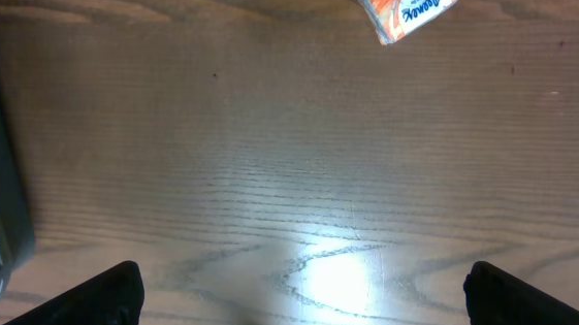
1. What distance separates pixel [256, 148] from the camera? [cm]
27.2 centimeters
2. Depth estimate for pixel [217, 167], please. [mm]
278 millimeters
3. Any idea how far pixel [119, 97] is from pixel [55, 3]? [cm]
7.9 centimeters
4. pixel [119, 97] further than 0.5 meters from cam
no
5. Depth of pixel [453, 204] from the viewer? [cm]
27.5 centimeters
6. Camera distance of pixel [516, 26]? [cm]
23.9 centimeters
